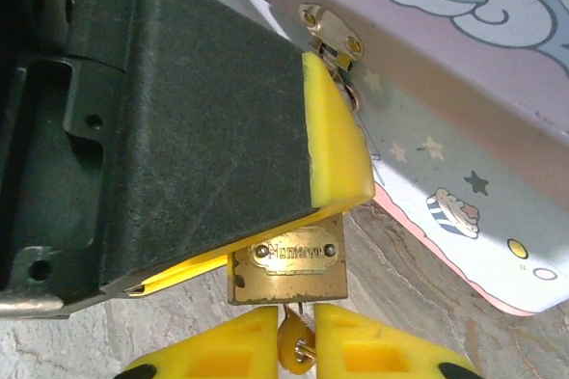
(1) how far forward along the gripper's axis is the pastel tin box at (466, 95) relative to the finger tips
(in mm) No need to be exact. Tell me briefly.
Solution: Roughly 8 millimetres ahead of the tips.
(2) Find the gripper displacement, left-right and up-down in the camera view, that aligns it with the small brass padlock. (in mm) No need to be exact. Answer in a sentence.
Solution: Move the gripper 2 millimetres left and 15 millimetres up.
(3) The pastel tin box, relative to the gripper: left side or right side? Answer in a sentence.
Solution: The answer is right.
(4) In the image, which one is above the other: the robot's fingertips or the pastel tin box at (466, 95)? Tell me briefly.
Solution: In the image, the pastel tin box at (466, 95) is above the robot's fingertips.
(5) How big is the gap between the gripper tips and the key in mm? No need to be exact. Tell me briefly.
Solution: Approximately 6 millimetres.
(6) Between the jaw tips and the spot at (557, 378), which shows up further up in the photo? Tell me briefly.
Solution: The jaw tips are further up in the photo.
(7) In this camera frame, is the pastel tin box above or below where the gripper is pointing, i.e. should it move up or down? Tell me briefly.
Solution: Up in the wrist-cam view.
